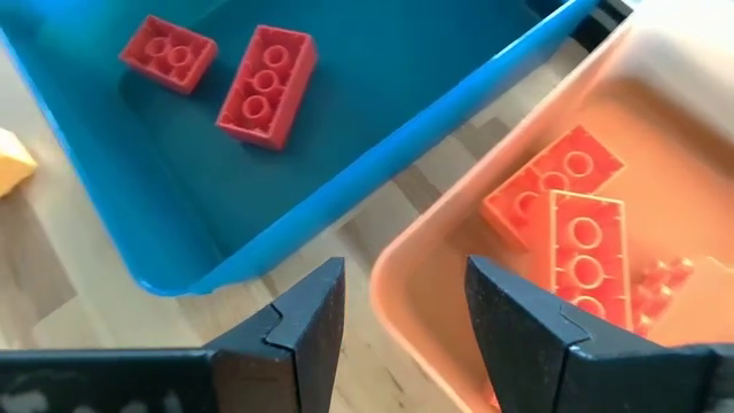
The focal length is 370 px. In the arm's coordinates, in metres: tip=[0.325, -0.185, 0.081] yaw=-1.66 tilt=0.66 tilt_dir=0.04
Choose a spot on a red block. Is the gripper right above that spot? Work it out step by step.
Red block: pixel (279, 61)
Going straight down, the gripper lands at: (410, 294)
Gap right in the image ≈ -0.073 m
Gap up in the image ≈ 0.131 m
Image right, in the arm's axes = (cos(yaw), sin(yaw)) = (cos(-1.66), sin(-1.66)) = (-0.089, -0.996)
Image up, in the arm's axes = (-sin(yaw), cos(yaw)) = (0.996, -0.089)
Move = gap right × image right + gap up × image up = -0.073 × (-0.089, -0.996) + 0.131 × (0.996, -0.089) = (0.137, 0.061) m
Goal = tip + move = (0.325, -0.185) + (0.137, 0.061) = (0.462, -0.124) m
Length of the move = √(0.137² + 0.061²) = 0.150 m
Lined up (within 0.02 m)? 0.150 ≥ 0.02, so no
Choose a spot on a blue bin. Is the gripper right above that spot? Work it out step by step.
Blue bin: pixel (212, 204)
Going straight down, the gripper lands at: (410, 294)
Gap right in the image ≈ -0.113 m
Gap up in the image ≈ 0.051 m
Image right, in the arm's axes = (cos(yaw), sin(yaw)) = (cos(-1.66), sin(-1.66)) = (-0.089, -0.996)
Image up, in the arm's axes = (-sin(yaw), cos(yaw)) = (0.996, -0.089)
Move = gap right × image right + gap up × image up = -0.113 × (-0.089, -0.996) + 0.051 × (0.996, -0.089) = (0.061, 0.108) m
Goal = tip + move = (0.325, -0.185) + (0.061, 0.108) = (0.386, -0.077) m
Length of the move = √(0.061² + 0.108²) = 0.124 m
Lined up (within 0.02 m)? 0.124 ≥ 0.02, so no
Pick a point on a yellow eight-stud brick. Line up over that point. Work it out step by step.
Yellow eight-stud brick: pixel (18, 165)
Going straight down, the gripper lands at: (410, 294)
Gap right in the image ≈ -0.227 m
Gap up in the image ≈ 0.072 m
Image right, in the arm's axes = (cos(yaw), sin(yaw)) = (cos(-1.66), sin(-1.66)) = (-0.089, -0.996)
Image up, in the arm's axes = (-sin(yaw), cos(yaw)) = (0.996, -0.089)
Move = gap right × image right + gap up × image up = -0.227 × (-0.089, -0.996) + 0.072 × (0.996, -0.089) = (0.092, 0.220) m
Goal = tip + move = (0.325, -0.185) + (0.092, 0.220) = (0.417, 0.035) m
Length of the move = √(0.092² + 0.220²) = 0.238 m
Lined up before moving (within 0.02 m)? 0.238 ≥ 0.02, so no
